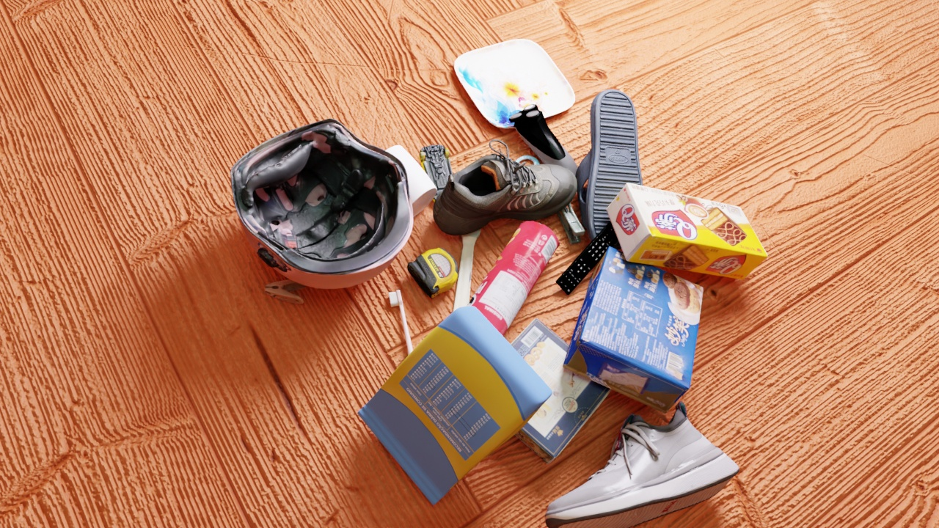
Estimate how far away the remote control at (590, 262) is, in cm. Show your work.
Edge pixels: (615, 233), (562, 290)
Physical size across the line of sight ≈ 11.9 cm
Apparent size = sqrt((615 - 562)^2 + (290 - 233)^2) = 78 px
Focal length ≈ 670 px
Depth = focal length * physical size / apparent size = 670 * 11.9 / 78 = 102.2 cm
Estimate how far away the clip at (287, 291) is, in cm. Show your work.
Edge pixels: (264, 288), (303, 300)
Physical size across the line of sight ≈ 5.8 cm
Apparent size = sqrt((303 - 264)^2 + (300 - 288)^2) = 41 px
Depth = focal length * physical size / apparent size = 670 * 5.8 / 41 = 94.8 cm
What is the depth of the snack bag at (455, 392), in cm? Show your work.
Edge pixels: (392, 457), (513, 348)
Physical size across the line of sight ≈ 20.3 cm
Apparent size = sqrt((513 - 392)^2 + (457 - 348)^2) = 163 px
Depth = focal length * physical size / apparent size = 670 * 20.3 / 163 = 83.4 cm
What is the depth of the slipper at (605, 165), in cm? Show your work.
Edge pixels: (596, 95), (608, 223)
Physical size across the line of sight ≈ 20.9 cm
Apparent size = sqrt((608 - 596)^2 + (223 - 95)^2) = 129 px
Depth = focal length * physical size / apparent size = 670 * 20.9 / 129 = 108.6 cm
